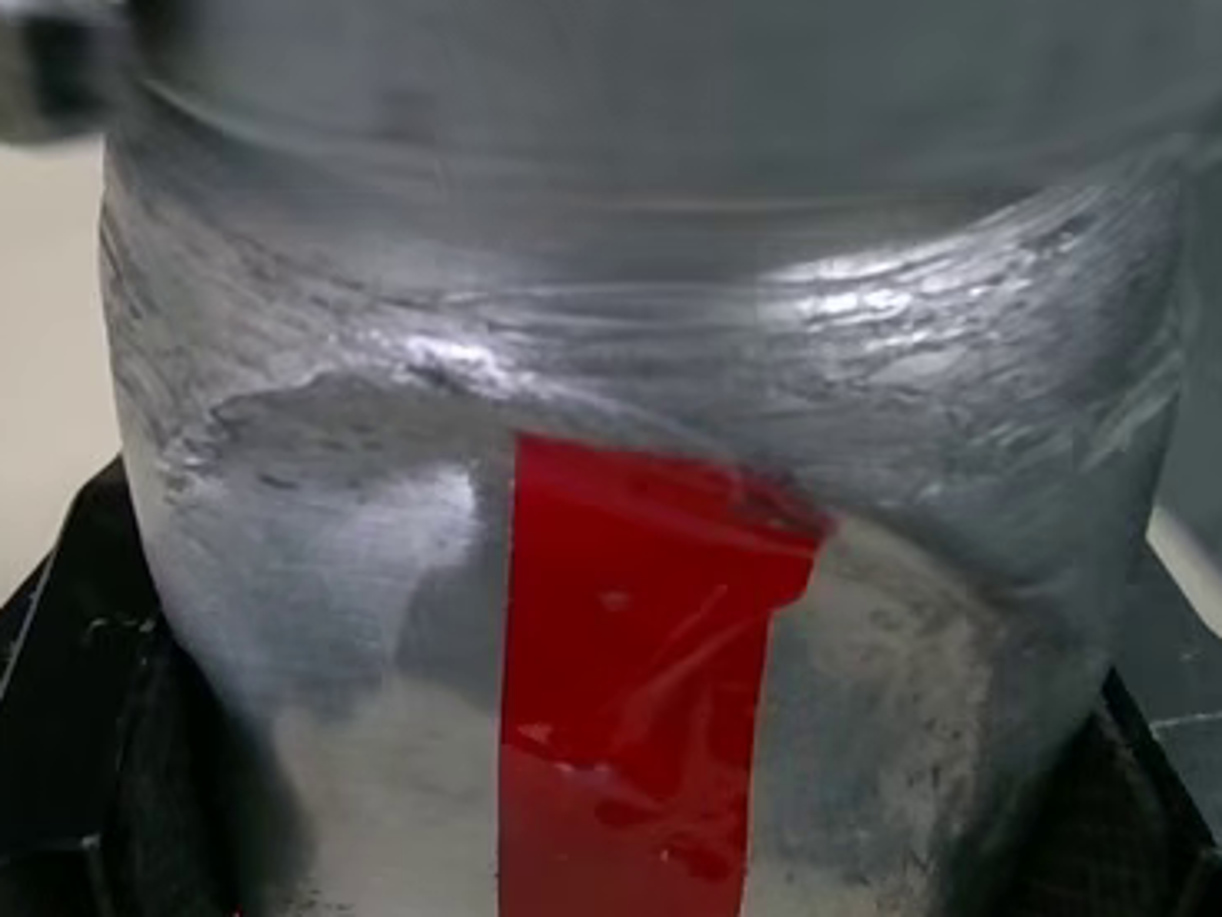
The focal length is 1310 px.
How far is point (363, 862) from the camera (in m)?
0.065
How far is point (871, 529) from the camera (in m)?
0.053
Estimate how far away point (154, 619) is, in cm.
6.5
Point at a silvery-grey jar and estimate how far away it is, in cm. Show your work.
Pixel: (639, 812)
Edge pixels: (117, 387), (1177, 387)
Apparent size = 1177 - 117 = 1060 px
Actual size ≈ 4.8 cm
Distance = focal length · actual size / apparent size = 1310 · 4.8 / 1060 = 5.9 cm
